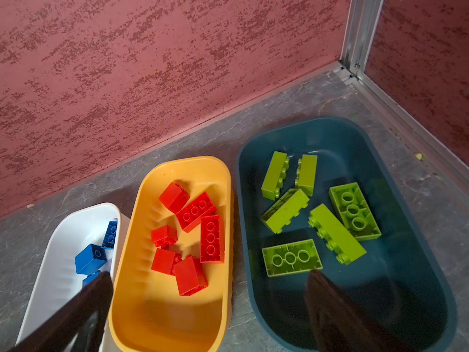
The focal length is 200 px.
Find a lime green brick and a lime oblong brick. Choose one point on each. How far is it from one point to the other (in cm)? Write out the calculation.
Lime green brick: at (278, 165), depth ≈ 29.8 cm
Lime oblong brick: at (292, 202), depth ≈ 26.5 cm
Offset in the image plane ≈ 4.7 cm
Depth offset = 29.8 − 26.5 = 3.3 cm
Total distance = √(offset in the image plane² + depth offset²) = √(4.7² + 3.3²) = 5.7 cm
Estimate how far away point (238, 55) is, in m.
0.37
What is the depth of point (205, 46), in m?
0.35
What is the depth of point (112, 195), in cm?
45.7
